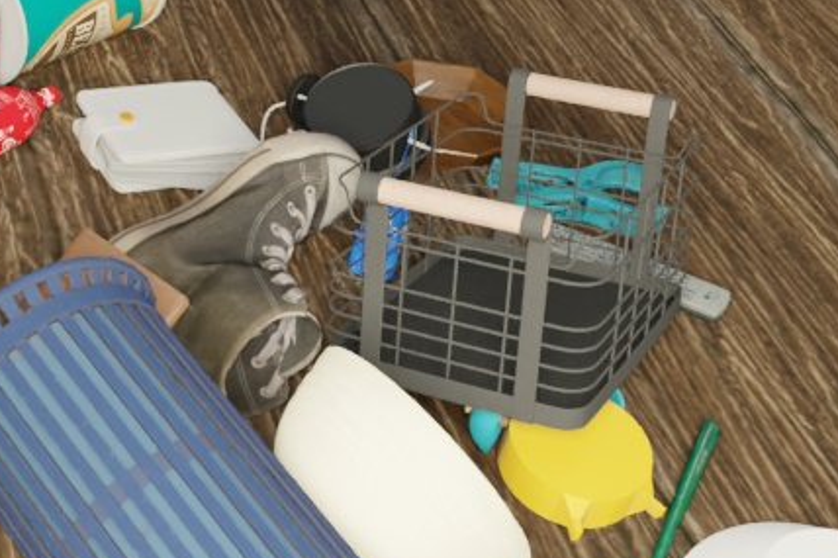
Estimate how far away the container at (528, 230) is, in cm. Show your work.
Edges: (328, 291), (730, 294)
Actual span across the view ≈ 23.9 cm
Span in the image = √((730 − 328)² + (294 − 291)²) = 402 px
Focal length ≈ 1800 px
Distance from the camera = focal length × actual span ÷ span in the image = 1800 × 23.9 ÷ 402 = 107.0 cm
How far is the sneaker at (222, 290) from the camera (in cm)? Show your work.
Edges: (173, 328), (355, 200)
Actual span across the view ≈ 13.5 cm
Span in the image = √((355 − 173)² + (328 − 200)²) = 223 px
Distance from the camera = focal length × actual span ÷ span in the image = 1800 × 13.5 ÷ 223 = 109.0 cm
